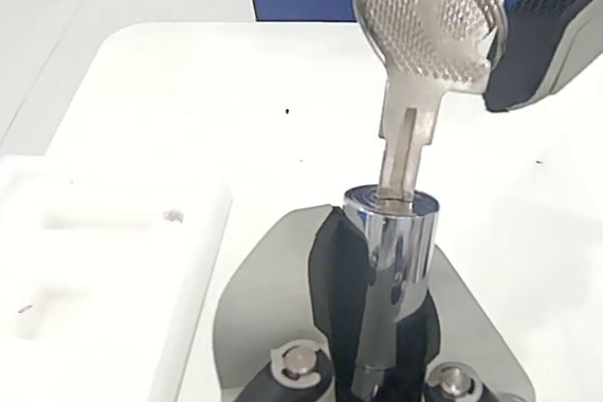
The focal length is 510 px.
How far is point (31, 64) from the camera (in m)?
1.532
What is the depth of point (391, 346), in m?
0.106
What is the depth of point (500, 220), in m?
0.459
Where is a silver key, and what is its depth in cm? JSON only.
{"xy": [433, 18], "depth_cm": 8.9}
